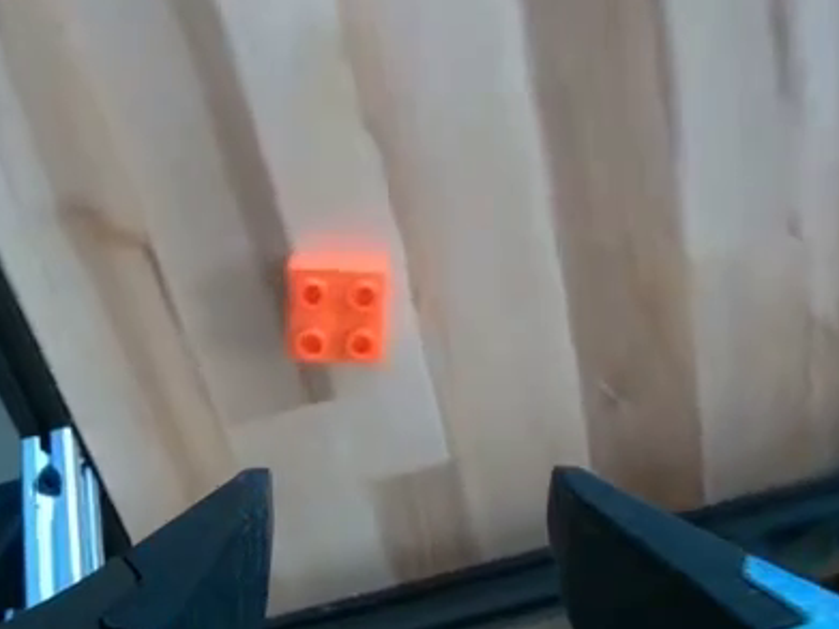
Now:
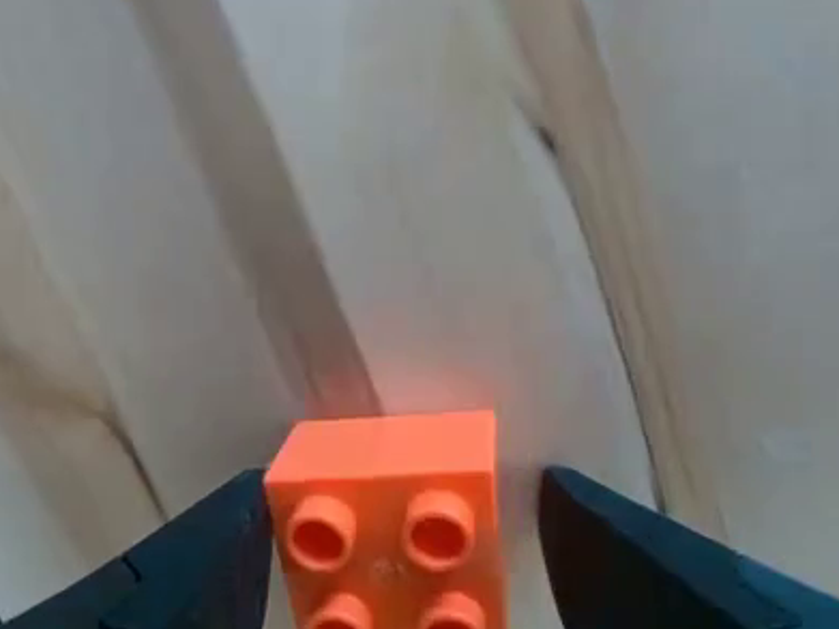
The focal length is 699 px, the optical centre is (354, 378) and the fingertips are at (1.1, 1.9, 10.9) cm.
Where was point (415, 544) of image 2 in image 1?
[353, 299]
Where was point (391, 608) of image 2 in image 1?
[339, 328]
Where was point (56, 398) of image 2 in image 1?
[117, 236]
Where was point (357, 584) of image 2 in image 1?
[325, 316]
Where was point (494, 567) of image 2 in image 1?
[381, 312]
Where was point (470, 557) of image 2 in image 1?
[374, 306]
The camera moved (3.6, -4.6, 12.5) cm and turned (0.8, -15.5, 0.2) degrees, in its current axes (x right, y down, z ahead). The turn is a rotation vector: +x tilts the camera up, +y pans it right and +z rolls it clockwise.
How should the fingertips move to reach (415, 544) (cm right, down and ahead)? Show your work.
Same point in image 1: (353, 299)
Lens distortion: small
Corrected for the turn = (353, 299) rotated by (-0.8, 15.5, -0.2) degrees = (546, 306)
Disparity in y = 306 − 544 = -238 px
Pixels from centre = 306 − 378 = -72 px
Depth = (focal length × move down − pixels from centre × move ahead) ÷ disparity = (699 × (-4.6) − (-72) × 12.5) ÷ (-238) = (-3215.4 − (-900)) ÷ (-238) = -2315.4 ÷ (-238) = 9.7 cm
Right of the camera = (x − centre x) × depth ÷ focal length = (415 − 354) × 9.7 ÷ 699 = 0.8 cm
Down from the camera = (y − centre y) × depth ÷ focal length = (544 − 378) × 9.7 ÷ 699 = 2.3 cm
Offset = (right, down, depth) − fingertips = (0.8, 2.3, 9.7) − (1.1, 1.9, 10.9) = (-0.3, 0.4, -1.2) cm
Between the fingers? yes
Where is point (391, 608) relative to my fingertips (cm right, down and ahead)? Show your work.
Same point in image 1: (339, 328)
Lens distortion: small
Corrected for the turn = (339, 328) rotated by (-0.8, 15.5, -0.2) degrees = (532, 336)
Disparity in y = 336 − 608 = -272 px
Pixels from centre = 336 − 378 = -42 px
Depth = (focal length × move down − pixels from centre × move ahead) ÷ disparity = (699 × (-4.6) − (-42) × 12.5) ÷ (-272) = (-3215.4 − (-525)) ÷ (-272) = -2690.4 ÷ (-272) = 9.9 cm
Right of the camera = (x − centre x) × depth ÷ focal length = (391 − 354) × 9.9 ÷ 699 = 0.5 cm
Down from the camera = (y − centre y) × depth ÷ focal length = (608 − 378) × 9.9 ÷ 699 = 3.3 cm
Offset = (right, down, depth) − fingertips = (0.5, 3.3, 9.9) − (1.1, 1.9, 10.9) = (-0.6, 1.4, -1.0) cm
Between the fingers? yes
